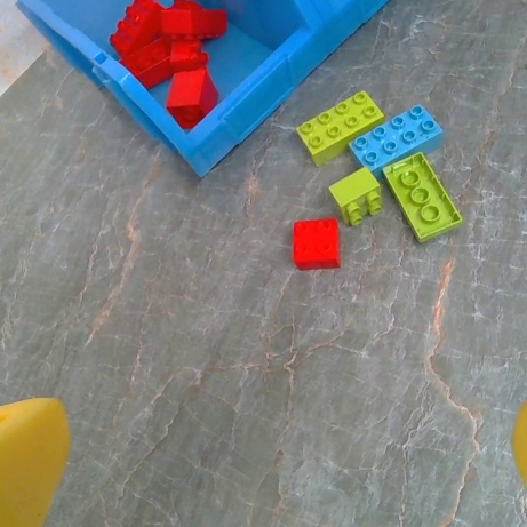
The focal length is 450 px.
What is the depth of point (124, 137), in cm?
43.5
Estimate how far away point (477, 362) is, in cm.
28.4
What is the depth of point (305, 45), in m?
0.352
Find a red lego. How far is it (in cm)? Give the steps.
Location: (317, 242)
Edge pixels: (316, 220), (316, 269)
Span in the image = 269 − 220 = 49 px
Physical span ≈ 3.6 cm
Distance from the camera = focal length × physical span / span in the image = 450 × 3.6 / 49 = 33.1 cm
